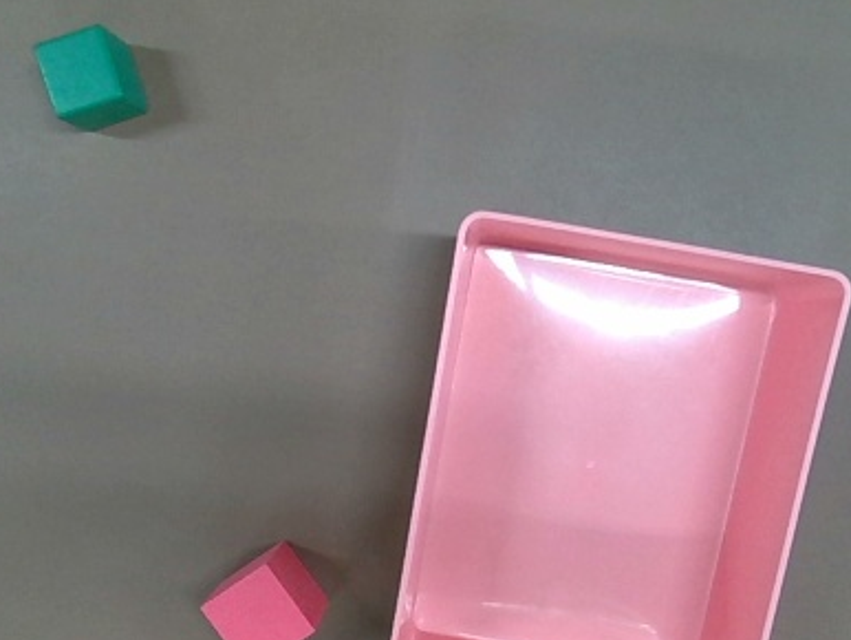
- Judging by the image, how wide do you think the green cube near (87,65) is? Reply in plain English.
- 63 millimeters
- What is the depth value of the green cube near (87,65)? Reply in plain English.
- Somewhere near 561 millimeters.
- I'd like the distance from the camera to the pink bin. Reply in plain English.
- 618 millimeters or so.
